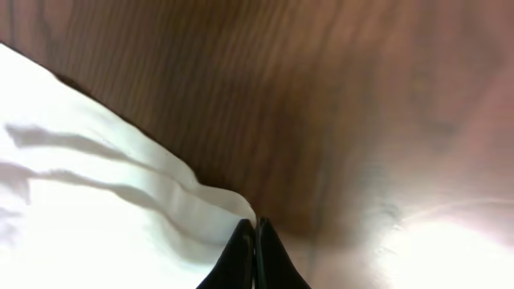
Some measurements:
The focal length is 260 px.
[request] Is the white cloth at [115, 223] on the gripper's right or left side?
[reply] That's left.
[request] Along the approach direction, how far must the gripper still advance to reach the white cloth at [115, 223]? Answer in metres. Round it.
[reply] It's 0.03 m.
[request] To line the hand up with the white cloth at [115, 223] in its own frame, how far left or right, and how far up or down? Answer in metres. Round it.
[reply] Move 0.07 m left and 0.02 m down.
